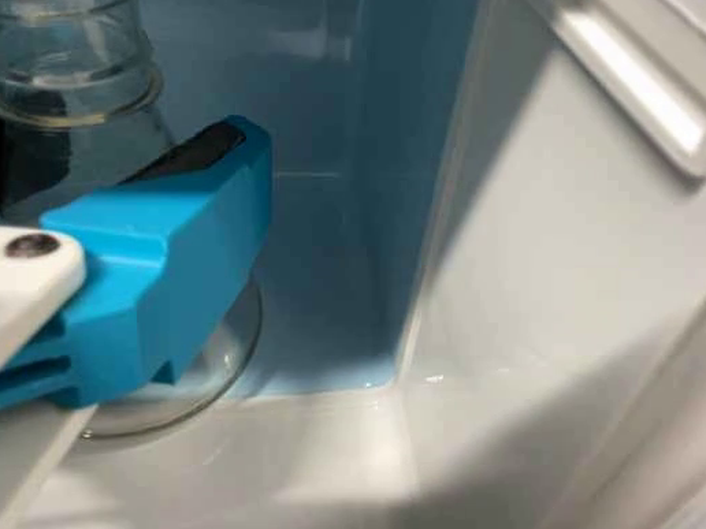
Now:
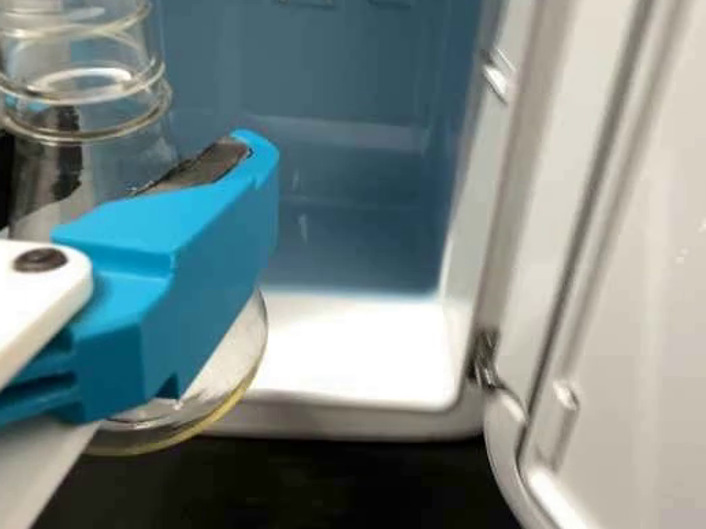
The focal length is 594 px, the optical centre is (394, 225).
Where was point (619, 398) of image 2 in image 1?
out of view
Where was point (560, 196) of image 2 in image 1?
out of view
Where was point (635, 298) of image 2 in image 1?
out of view
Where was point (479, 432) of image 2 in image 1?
out of view
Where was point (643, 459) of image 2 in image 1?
out of view
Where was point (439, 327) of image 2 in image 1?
[407, 446]
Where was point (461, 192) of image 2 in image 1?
[457, 252]
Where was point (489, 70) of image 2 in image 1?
[573, 19]
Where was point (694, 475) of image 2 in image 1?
out of view
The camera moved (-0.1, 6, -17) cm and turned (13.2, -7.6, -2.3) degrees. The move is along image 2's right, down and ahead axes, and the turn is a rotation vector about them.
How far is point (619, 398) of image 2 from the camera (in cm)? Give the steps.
In image 1: out of view, so can't triangulate
Estimated depth ≈ 21.4 cm
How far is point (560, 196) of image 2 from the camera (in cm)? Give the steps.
In image 1: out of view, so can't triangulate
Estimated depth ≈ 22.2 cm
